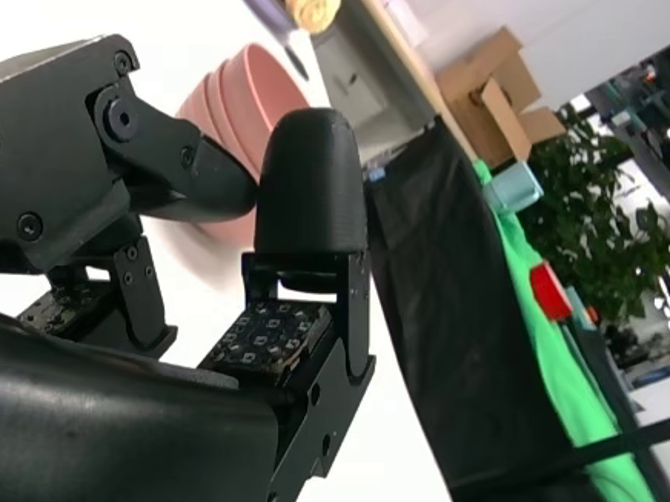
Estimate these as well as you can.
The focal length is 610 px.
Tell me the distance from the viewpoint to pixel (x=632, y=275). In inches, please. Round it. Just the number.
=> 134
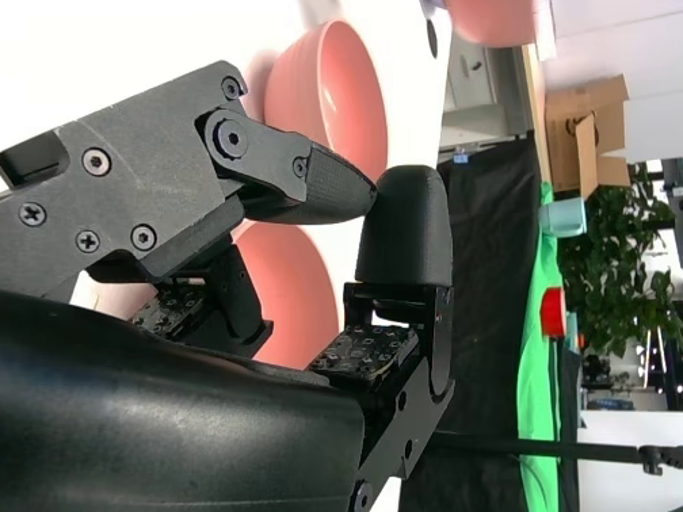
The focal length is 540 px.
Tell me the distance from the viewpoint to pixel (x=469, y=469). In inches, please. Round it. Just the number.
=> 30
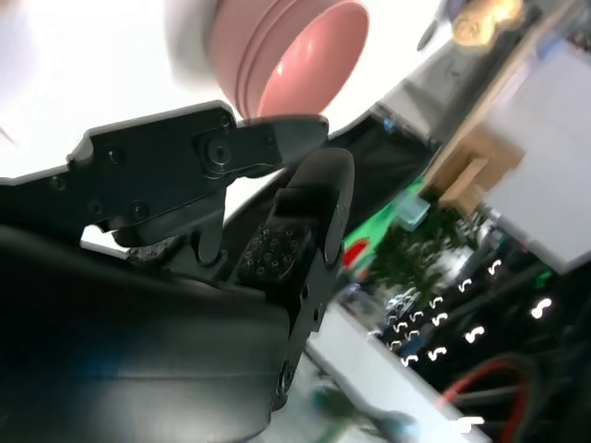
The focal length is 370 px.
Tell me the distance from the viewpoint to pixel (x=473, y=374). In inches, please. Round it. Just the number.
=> 166
